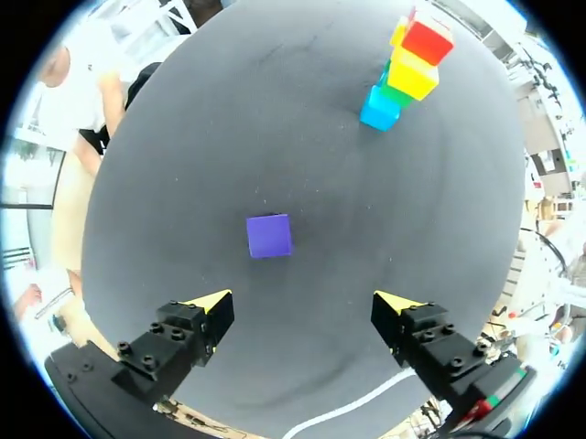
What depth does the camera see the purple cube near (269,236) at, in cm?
Roughly 14.0 cm.
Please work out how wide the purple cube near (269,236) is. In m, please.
My estimate is 0.031 m.
